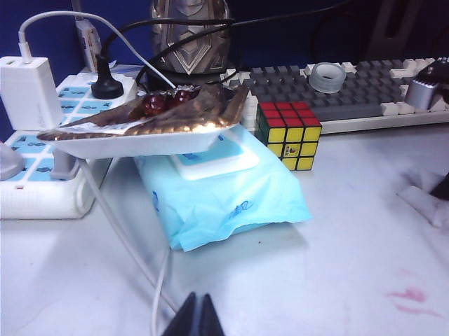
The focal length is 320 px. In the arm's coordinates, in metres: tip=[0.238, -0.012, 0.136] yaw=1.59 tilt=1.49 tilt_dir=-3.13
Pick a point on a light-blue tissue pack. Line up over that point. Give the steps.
Light-blue tissue pack: at (224, 203)
Going straight down, the gripper lands: below the image
Gap right in the image ≈ 0.006 m
Gap up in the image ≈ 0.133 m
Image right, in the arm's axes = (cos(yaw), sin(yaw)) = (cos(1.59), sin(1.59)) = (-0.019, 1.000)
Image up, in the arm's axes = (-sin(yaw), cos(yaw)) = (-1.000, -0.019)
Move = gap right × image right + gap up × image up = 0.006 × (-0.019, 1.000) + 0.133 × (-1.000, -0.019) = (-0.133, 0.003) m
New position = tip + move = (0.238, -0.012) + (-0.133, 0.003) = (0.105, -0.009) m
Length of the move = √((-0.133)² + 0.003²) = 0.133 m
Lined up already (within 0.02 m)? 0.133 ≥ 0.02, so no
